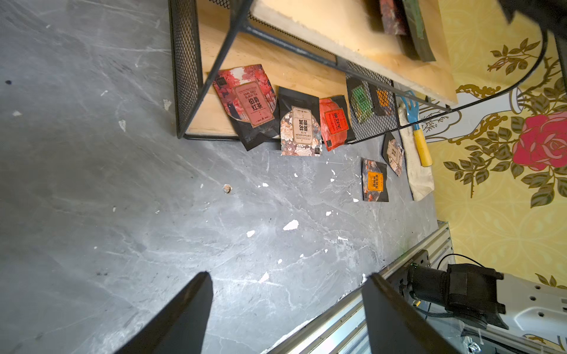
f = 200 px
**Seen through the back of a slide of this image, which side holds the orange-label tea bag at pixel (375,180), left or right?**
left

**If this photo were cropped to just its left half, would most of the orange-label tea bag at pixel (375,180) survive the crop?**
no

